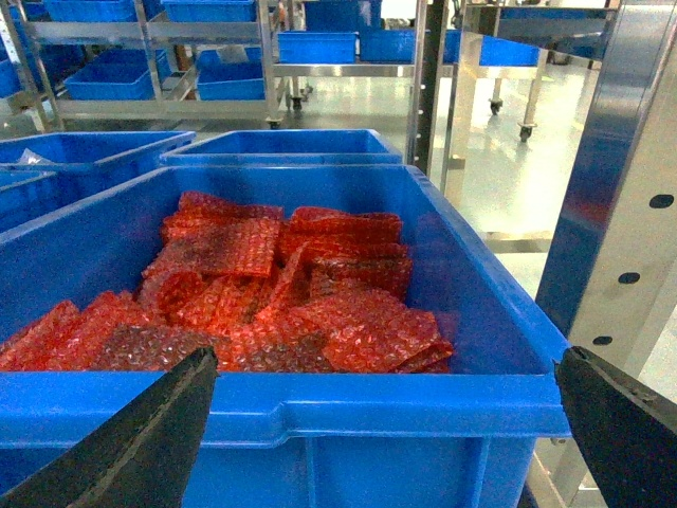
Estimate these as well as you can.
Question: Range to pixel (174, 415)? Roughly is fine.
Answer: 8 cm.

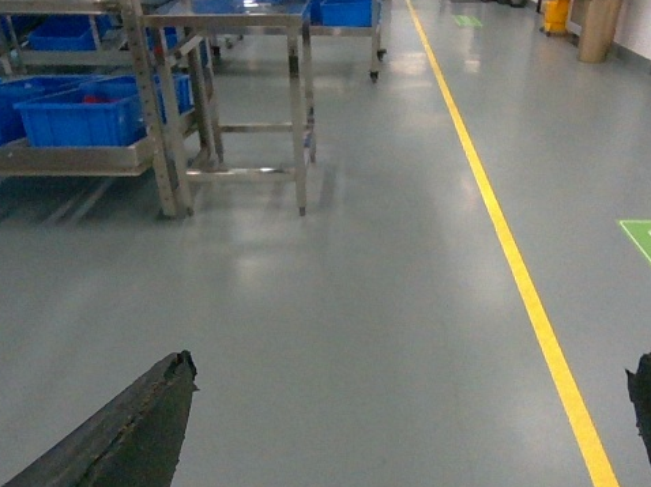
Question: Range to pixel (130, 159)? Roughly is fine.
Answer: 199 cm.

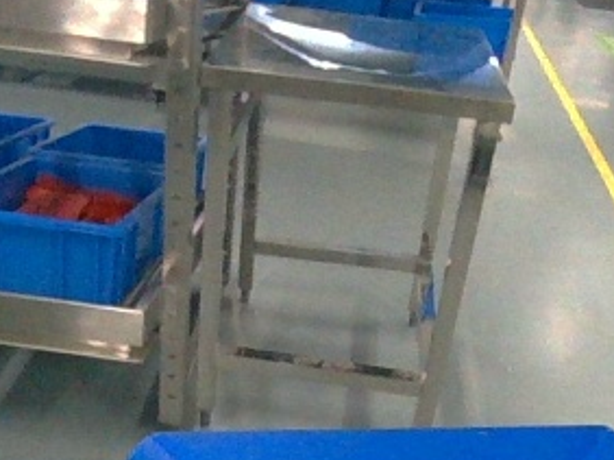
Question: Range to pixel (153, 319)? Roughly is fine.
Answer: 165 cm.

